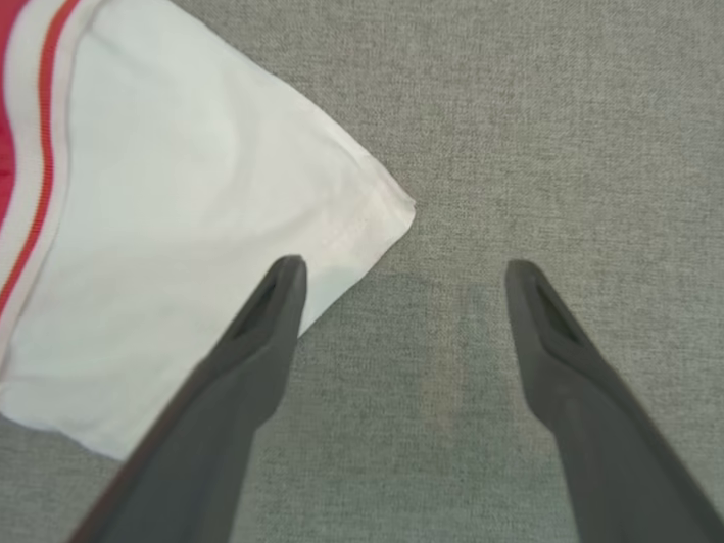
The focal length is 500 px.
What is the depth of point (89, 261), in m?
0.152
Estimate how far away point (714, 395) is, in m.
0.164
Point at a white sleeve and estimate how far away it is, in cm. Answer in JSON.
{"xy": [226, 182], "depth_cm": 15.5}
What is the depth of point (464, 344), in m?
0.160
